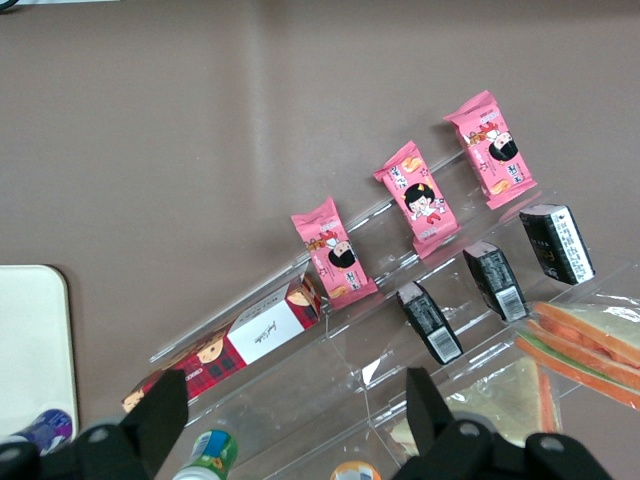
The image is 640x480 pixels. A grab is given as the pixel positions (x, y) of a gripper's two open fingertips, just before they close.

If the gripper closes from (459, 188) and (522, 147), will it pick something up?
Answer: Yes

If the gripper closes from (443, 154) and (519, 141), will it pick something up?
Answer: Yes

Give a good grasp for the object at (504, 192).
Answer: [[448, 170], [518, 135]]

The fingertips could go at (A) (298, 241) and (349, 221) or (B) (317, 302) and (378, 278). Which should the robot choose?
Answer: A

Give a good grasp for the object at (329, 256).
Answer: [[299, 249], [367, 255]]

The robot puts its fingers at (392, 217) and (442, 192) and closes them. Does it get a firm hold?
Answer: Yes

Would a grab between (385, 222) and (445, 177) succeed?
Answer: Yes

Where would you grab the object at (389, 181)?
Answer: [[389, 214], [440, 186]]

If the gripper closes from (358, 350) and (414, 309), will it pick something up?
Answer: No

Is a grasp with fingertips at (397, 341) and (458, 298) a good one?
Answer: Yes

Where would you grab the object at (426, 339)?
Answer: [[404, 333], [448, 305]]

